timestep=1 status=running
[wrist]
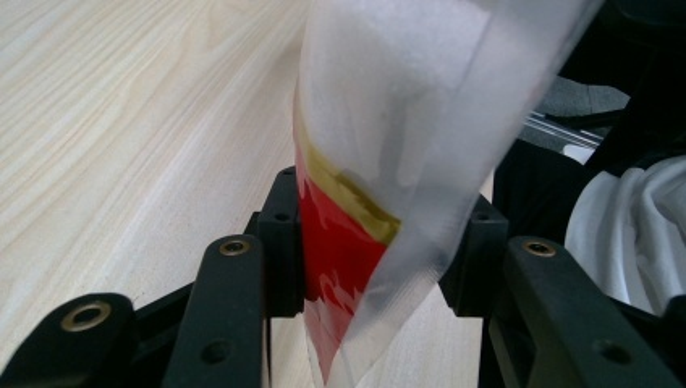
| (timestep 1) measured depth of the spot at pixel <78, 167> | 8.2in |
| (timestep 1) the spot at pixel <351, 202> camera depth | 3.0in |
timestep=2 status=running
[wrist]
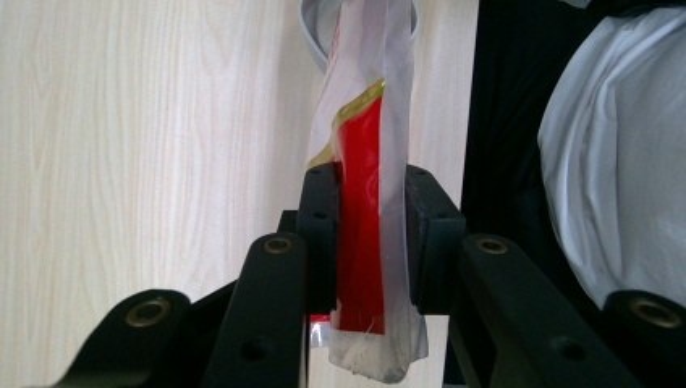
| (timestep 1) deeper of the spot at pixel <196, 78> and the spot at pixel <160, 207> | The spot at pixel <196, 78> |
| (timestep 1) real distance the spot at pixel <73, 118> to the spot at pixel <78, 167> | 1.6in |
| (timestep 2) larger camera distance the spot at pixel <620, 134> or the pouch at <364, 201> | The spot at pixel <620, 134> |
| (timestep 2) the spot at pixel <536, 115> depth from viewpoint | 15.7in |
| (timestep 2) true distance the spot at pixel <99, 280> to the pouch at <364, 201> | 14.6in |
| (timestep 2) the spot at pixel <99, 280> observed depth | 13.9in |
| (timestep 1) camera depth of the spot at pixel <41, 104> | 8.9in |
